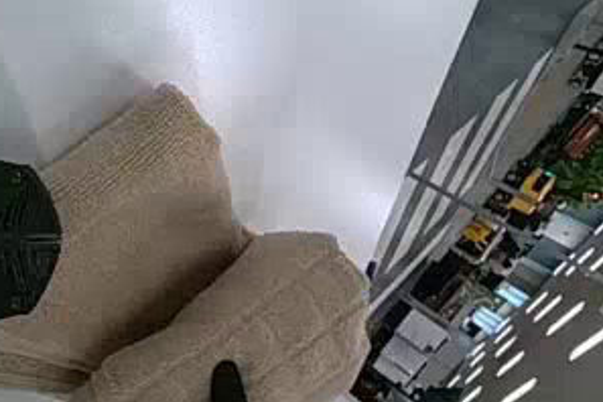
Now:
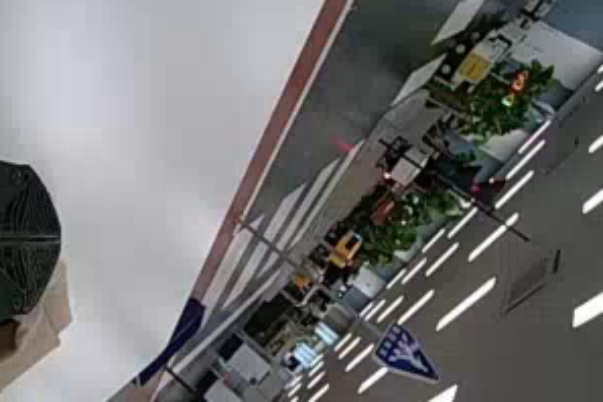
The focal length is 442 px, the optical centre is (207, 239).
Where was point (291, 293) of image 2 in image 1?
[465, 249]
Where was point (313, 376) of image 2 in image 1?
[500, 343]
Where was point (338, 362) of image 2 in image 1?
[533, 326]
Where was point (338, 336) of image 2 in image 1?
[528, 296]
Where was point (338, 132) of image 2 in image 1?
[513, 47]
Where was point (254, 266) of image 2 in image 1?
[420, 221]
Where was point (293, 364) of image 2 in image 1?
[472, 330]
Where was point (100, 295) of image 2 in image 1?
[294, 203]
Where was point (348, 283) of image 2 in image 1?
[537, 233]
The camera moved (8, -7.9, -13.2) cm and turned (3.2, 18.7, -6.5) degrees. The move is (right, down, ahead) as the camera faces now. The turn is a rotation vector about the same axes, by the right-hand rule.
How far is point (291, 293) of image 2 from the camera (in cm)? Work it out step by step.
Same point in image 1: (465, 249)
Lens distortion: small
Corrected for the turn = (465, 249) rotated by (-3.2, -18.7, 6.5) degrees = (295, 289)
Shift in x = 295 - 291 = 4 px, too small to triangulate
Depth ≈ 901.5 cm
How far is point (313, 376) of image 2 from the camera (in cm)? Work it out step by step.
Same point in image 1: (500, 343)
Lens distortion: small
Corrected for the turn = (500, 343) rotated by (-3.2, -18.7, 6.5) degrees = (314, 375)
Shift in x = 314 - 313 = 1 px, too small to triangulate
Depth ≈ 940.3 cm
